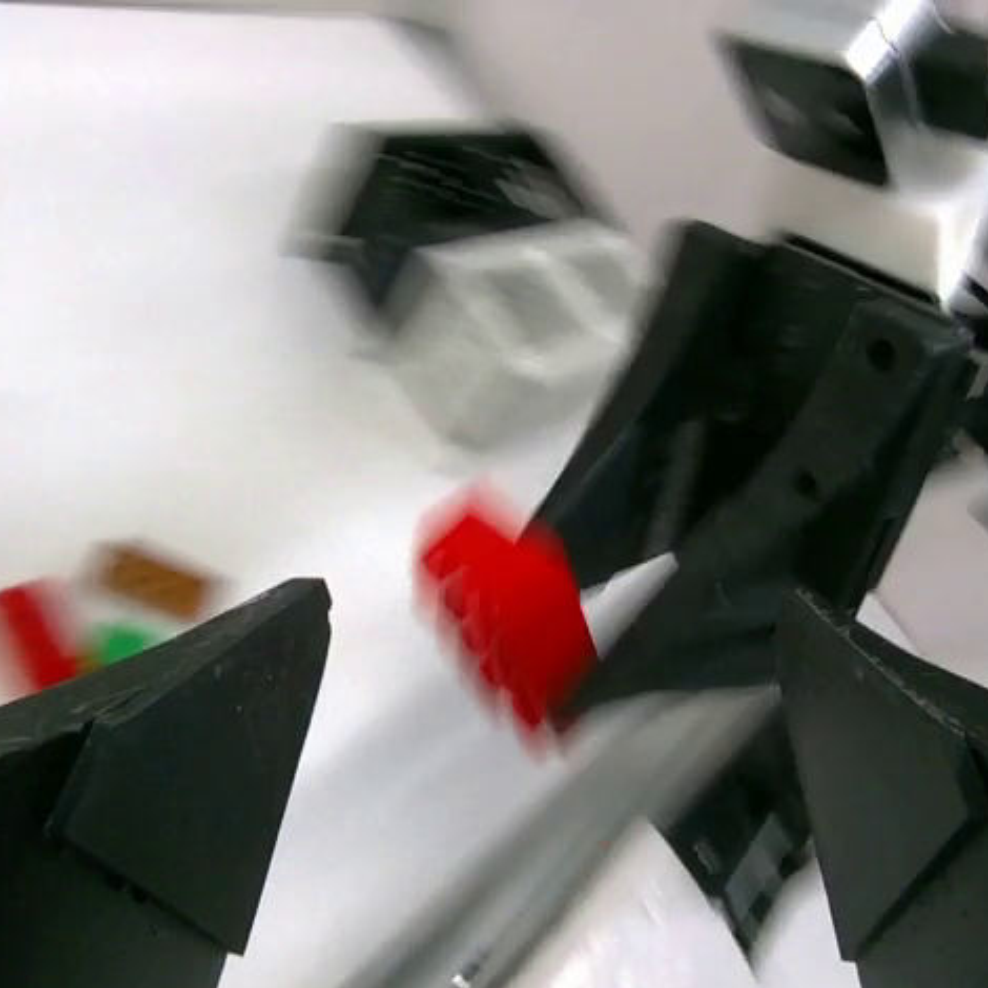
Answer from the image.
TCP approach offset of the red lego @ (507, 593) = 2.0 cm.
the red lego @ (507, 593) horizontal side vs hand = Left.
